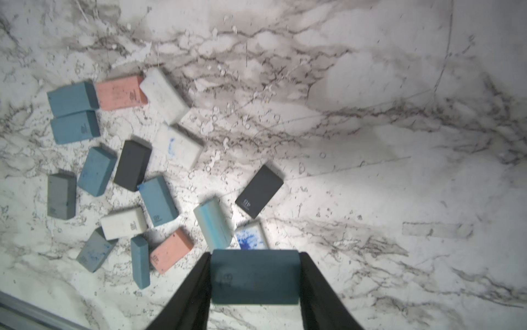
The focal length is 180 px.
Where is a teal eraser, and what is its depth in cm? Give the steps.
Pixel: (72, 99)
Edges: (49, 104), (96, 94)
Apparent span = √((96 − 49)² + (104 − 94)²) = 48 px
True span ≈ 4.9 cm
Depth = focal length × true span ÷ apparent span = 180 × 4.9 ÷ 48 = 18.4 cm
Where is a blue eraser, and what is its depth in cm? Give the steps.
Pixel: (99, 164)
Edges: (88, 192), (105, 150)
Apparent span = √((105 − 88)² + (192 − 150)²) = 45 px
True span ≈ 4.6 cm
Depth = focal length × true span ÷ apparent span = 180 × 4.6 ÷ 45 = 18.4 cm
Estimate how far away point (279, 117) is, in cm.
17.5
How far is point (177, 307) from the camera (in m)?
0.062
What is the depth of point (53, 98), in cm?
18.9
